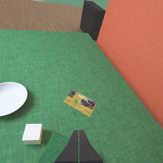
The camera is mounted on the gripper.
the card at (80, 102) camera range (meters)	0.32
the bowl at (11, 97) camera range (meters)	0.28
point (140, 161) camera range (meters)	0.24
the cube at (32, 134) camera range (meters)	0.21
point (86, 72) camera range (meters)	0.41
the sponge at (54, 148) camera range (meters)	0.20
